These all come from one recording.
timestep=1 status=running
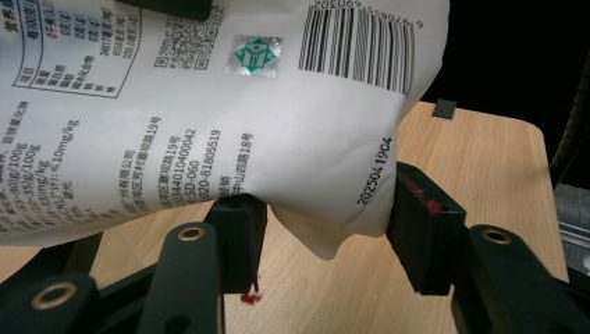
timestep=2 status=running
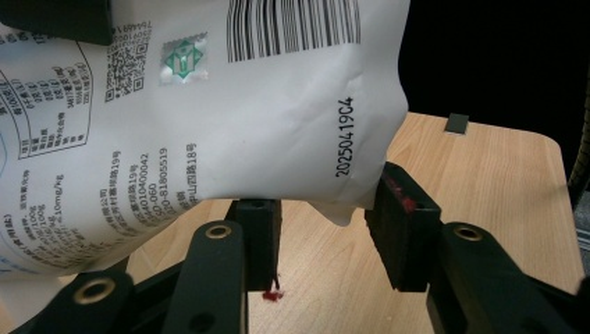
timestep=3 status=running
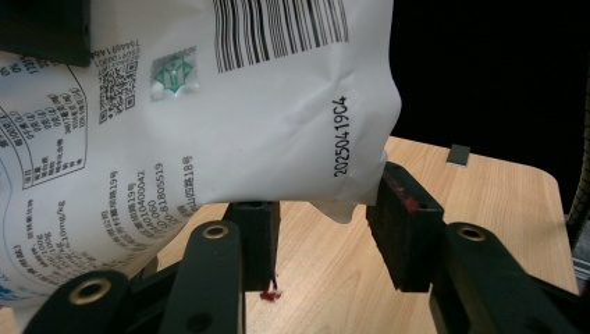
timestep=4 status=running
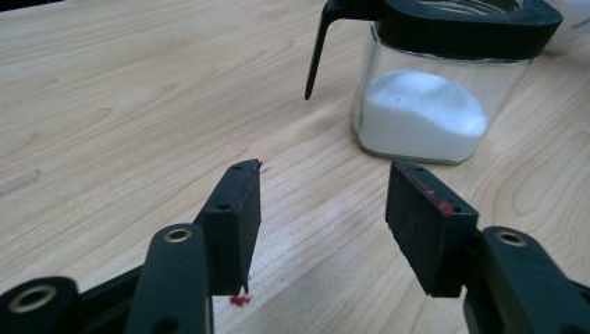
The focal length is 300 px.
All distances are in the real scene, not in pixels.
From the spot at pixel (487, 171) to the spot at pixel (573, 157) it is 6.2 centimetres.
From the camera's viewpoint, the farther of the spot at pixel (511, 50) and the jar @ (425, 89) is the jar @ (425, 89).
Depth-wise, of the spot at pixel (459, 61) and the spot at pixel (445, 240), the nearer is the spot at pixel (445, 240).
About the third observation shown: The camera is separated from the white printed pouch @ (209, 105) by 7.2 centimetres.
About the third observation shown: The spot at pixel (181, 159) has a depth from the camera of 7.1 centimetres.
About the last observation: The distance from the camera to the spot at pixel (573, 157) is 18.6 centimetres.
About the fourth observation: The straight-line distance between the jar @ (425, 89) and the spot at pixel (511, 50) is 3.6 centimetres.
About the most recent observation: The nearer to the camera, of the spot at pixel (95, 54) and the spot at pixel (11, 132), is the spot at pixel (11, 132).
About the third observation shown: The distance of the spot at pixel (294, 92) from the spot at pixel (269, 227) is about 3.2 centimetres.
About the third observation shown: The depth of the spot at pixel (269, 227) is 7.1 centimetres.
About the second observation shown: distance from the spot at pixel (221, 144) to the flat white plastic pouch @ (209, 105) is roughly 1.0 centimetres
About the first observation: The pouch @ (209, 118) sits 6.9 centimetres from the camera.
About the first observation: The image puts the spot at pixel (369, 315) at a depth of 16.0 centimetres.
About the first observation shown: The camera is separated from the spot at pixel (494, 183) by 24.5 centimetres.
